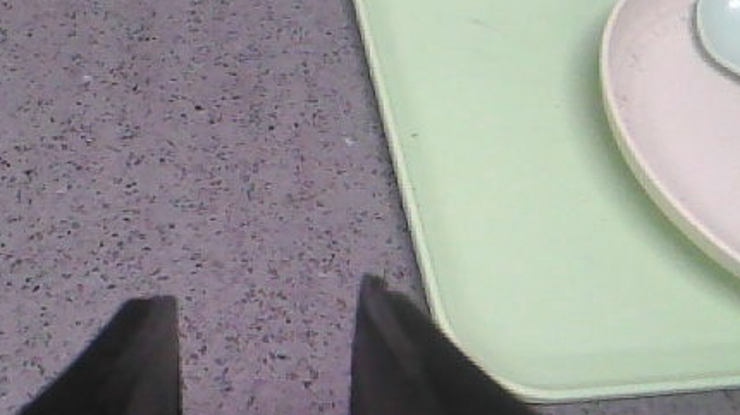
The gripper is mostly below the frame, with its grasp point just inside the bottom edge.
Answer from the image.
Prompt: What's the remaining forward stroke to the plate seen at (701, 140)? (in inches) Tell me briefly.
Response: Close to 9.4 inches.

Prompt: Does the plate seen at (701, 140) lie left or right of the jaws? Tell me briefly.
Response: Right, I think.

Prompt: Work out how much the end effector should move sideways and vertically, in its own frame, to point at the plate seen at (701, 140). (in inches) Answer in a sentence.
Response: It's 7.4 inches to the right and 1.9 inches down.

